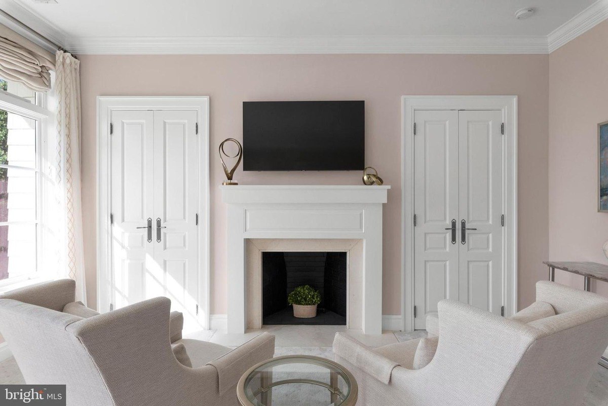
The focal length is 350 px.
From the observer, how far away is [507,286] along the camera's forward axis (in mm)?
3412

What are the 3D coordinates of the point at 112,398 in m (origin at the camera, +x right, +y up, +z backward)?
(-0.64, -0.65, -1.19)

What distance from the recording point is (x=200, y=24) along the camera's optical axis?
3125mm

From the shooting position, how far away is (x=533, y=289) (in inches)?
136

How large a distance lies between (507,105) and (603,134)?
83cm

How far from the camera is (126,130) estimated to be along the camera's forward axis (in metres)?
3.42

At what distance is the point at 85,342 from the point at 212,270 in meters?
2.36

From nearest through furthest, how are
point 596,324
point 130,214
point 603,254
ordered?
point 596,324 < point 603,254 < point 130,214

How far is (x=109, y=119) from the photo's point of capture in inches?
134

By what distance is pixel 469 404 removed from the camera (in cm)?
127

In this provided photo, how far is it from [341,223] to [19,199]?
2.84 metres

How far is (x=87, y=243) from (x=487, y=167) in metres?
3.95

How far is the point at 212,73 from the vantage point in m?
3.44

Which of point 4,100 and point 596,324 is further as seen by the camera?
point 4,100

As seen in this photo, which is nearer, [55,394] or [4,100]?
[55,394]

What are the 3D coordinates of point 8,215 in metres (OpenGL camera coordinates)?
(-2.48, -0.11, -2.97)

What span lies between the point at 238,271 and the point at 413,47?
8.87 ft

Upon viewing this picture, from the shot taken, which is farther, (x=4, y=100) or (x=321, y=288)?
(x=321, y=288)

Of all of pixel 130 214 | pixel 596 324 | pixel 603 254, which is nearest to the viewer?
pixel 596 324

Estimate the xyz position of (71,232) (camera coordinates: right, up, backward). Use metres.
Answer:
(-2.14, -0.28, -3.25)

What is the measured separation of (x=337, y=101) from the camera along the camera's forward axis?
3.38m

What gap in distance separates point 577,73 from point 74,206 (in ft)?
15.3

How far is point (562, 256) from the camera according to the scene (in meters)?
3.29
